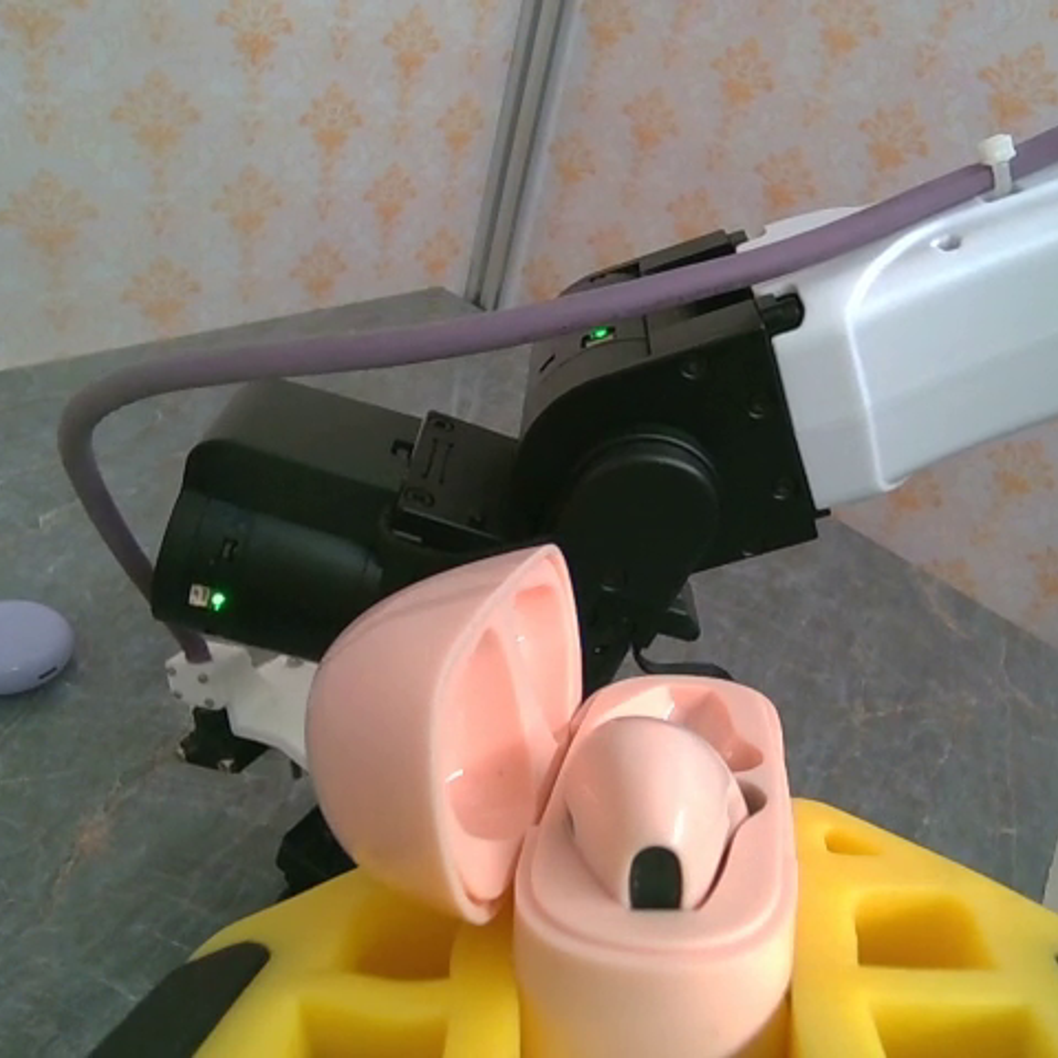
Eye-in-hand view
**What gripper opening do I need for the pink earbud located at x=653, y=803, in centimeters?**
I'd put it at 1.3 centimeters.

